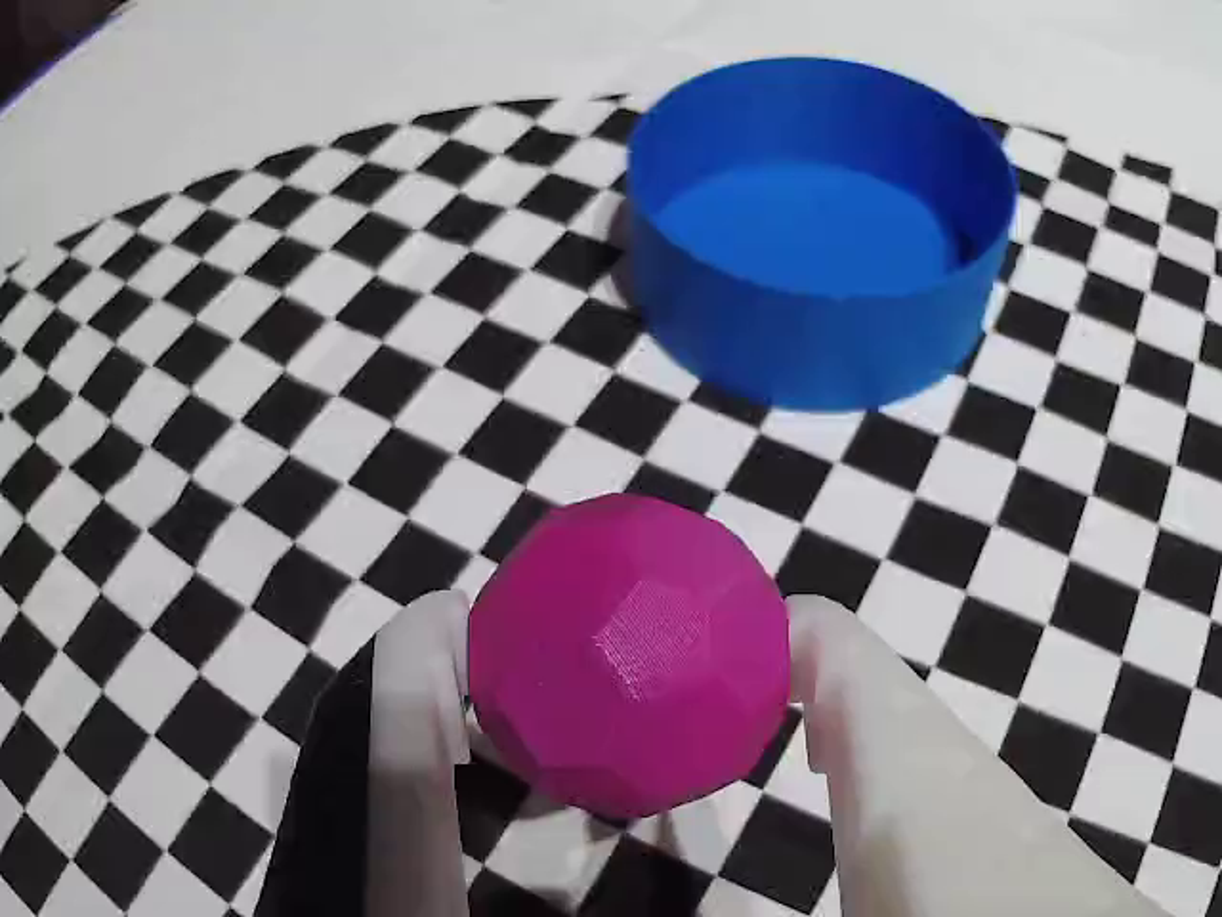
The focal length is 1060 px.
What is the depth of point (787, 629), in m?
0.12
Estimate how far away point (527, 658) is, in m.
0.11
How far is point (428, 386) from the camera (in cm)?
26.0
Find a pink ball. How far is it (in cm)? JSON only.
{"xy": [631, 631], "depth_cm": 11.1}
